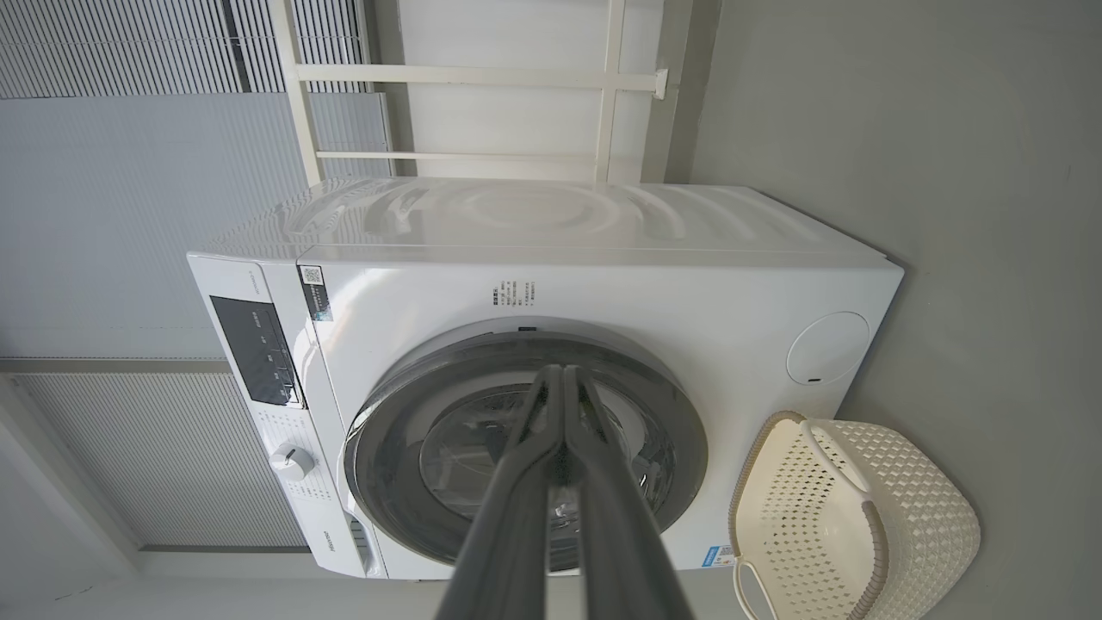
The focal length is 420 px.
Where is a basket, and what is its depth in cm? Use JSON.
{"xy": [893, 528], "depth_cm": 35.4}
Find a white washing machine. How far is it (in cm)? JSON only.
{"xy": [399, 294], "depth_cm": 44.3}
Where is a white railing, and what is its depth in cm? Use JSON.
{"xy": [606, 80], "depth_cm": 105.1}
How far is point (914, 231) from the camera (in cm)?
46.8
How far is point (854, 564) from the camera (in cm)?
56.2
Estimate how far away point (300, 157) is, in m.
1.14
